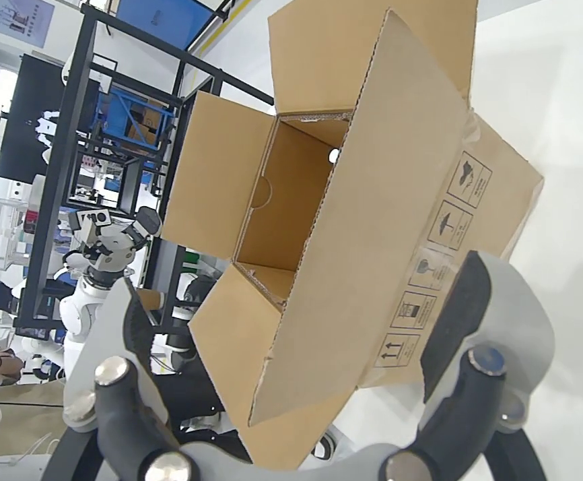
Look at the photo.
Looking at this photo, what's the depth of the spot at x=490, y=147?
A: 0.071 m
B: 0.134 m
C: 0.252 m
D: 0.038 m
C
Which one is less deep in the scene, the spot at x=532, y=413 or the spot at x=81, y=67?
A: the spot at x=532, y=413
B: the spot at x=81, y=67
A
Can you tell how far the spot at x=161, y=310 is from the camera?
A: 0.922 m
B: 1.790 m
A
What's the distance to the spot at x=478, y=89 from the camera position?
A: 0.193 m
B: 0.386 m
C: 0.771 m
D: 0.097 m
B
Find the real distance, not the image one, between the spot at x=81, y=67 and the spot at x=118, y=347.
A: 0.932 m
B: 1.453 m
A
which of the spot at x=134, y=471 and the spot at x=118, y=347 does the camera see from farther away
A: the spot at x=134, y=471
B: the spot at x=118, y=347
B
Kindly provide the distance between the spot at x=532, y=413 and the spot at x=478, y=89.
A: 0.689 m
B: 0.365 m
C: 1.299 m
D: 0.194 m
B
